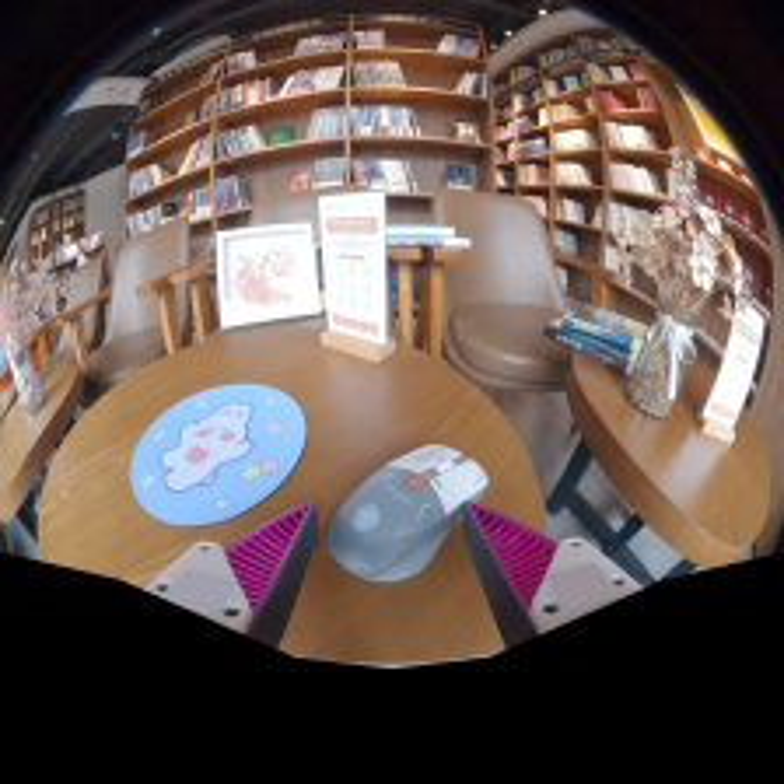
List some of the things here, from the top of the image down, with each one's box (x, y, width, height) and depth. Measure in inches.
1. stacked book: [354, 158, 66, 34]; 58.1 in
2. stacked book: [214, 175, 34, 39]; 55.6 in
3. brown leather chair: [434, 189, 136, 203]; 38.6 in
4. white menu sign: [318, 192, 70, 151]; 13.2 in
5. white framed picture: [217, 224, 105, 105]; 30.2 in
6. stacked book: [385, 224, 87, 24]; 25.9 in
7. stacked book: [542, 298, 106, 76]; 16.5 in
8. blue round mouse pad: [130, 385, 178, 140]; 9.9 in
9. gray computer mouse: [326, 444, 164, 137]; 6.9 in

